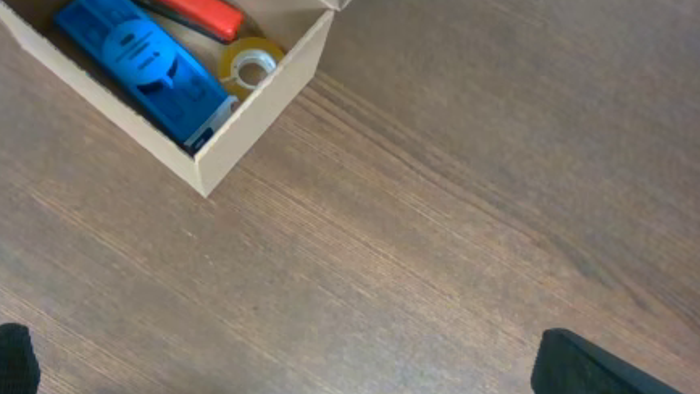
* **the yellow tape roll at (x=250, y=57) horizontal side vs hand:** Left.
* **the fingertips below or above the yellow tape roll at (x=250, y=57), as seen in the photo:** Below.
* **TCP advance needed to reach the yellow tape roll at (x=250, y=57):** 34.0 cm.
